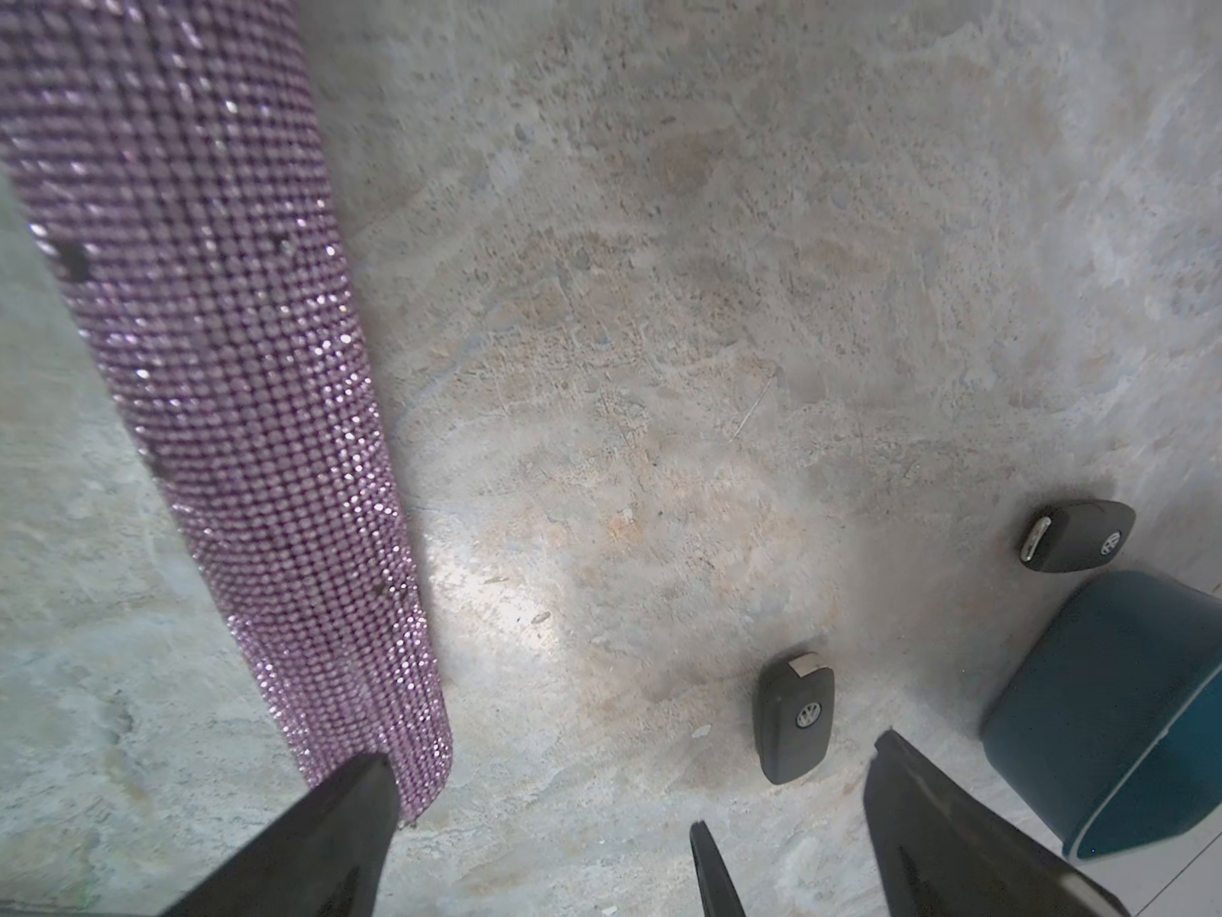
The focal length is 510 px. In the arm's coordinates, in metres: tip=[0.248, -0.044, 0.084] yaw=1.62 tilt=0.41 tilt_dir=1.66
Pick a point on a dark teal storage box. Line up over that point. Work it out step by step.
Dark teal storage box: pixel (1159, 689)
Where the gripper would land: (537, 554)
Gap right in the picture ≈ 0.280 m
Gap up in the picture ≈ -0.108 m
Picture right, in the arm's axes = (cos(yaw), sin(yaw)) = (cos(1.62), sin(1.62)) = (-0.049, 0.999)
Picture up, in the arm's axes = (-sin(yaw), cos(yaw)) = (-0.999, -0.049)
Move = gap right × picture right + gap up × picture up = 0.280 × (-0.049, 0.999) + (-0.108) × (-0.999, -0.049) = (0.094, 0.285) m
Goal = tip + move = (0.248, -0.044) + (0.094, 0.285) = (0.342, 0.241) m
Distance to move = √(0.094² + 0.285²) = 0.300 m
Lined up to begin with (within 0.02 m)? 0.300 ≥ 0.02, so no
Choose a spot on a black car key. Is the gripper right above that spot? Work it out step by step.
Black car key: pixel (1078, 533)
Where the gripper would land: (537, 554)
Gap right in the picture ≈ 0.248 m
Gap up in the picture ≈ -0.040 m (measured parallel to the ground, though from here the point appears above the landing spot)
Picture right, in the arm's axes = (cos(yaw), sin(yaw)) = (cos(1.62), sin(1.62)) = (-0.049, 0.999)
Picture up, in the arm's axes = (-sin(yaw), cos(yaw)) = (-0.999, -0.049)
Move = gap right × picture right + gap up × picture up = 0.248 × (-0.049, 0.999) + (-0.040) × (-0.999, -0.049) = (0.028, 0.250) m
Goal = tip + move = (0.248, -0.044) + (0.028, 0.250) = (0.276, 0.206) m
Distance to move = √(0.028² + 0.250²) = 0.252 m
Lined up (within 0.02 m)? 0.252 ≥ 0.02, so no
